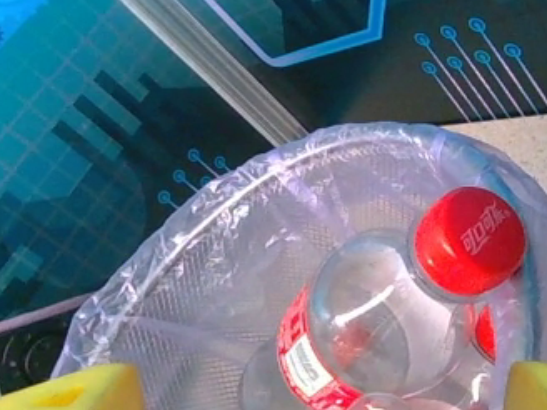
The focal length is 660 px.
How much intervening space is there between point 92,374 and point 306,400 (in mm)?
201

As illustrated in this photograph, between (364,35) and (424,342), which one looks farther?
(364,35)

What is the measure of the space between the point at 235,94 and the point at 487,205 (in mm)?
773

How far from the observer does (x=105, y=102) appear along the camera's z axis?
851 mm

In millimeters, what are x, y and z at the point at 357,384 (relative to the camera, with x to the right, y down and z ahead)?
(31, 65, 242)

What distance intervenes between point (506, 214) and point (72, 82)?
0.730 meters

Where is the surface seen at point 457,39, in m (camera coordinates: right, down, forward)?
(0.187, -0.168, 0.641)

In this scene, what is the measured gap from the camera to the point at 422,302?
8.82 inches

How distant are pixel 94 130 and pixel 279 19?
276 millimetres

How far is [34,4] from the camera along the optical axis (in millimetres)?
799

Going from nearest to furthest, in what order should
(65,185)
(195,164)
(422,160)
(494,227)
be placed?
1. (494,227)
2. (422,160)
3. (65,185)
4. (195,164)

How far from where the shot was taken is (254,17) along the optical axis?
2.655ft

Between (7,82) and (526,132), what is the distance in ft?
1.957

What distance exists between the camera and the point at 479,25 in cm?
61.0

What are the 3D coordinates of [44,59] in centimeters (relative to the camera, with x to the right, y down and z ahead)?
(-28.1, -18.0, 80.8)

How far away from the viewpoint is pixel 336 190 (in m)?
0.343

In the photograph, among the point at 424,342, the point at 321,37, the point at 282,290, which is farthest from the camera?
the point at 321,37

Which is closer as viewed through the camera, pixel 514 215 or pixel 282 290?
pixel 514 215

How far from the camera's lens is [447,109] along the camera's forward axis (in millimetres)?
750

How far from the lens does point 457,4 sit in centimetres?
60.3

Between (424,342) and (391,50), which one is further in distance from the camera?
(391,50)

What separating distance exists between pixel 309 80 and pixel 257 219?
525 millimetres

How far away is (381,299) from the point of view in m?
0.230
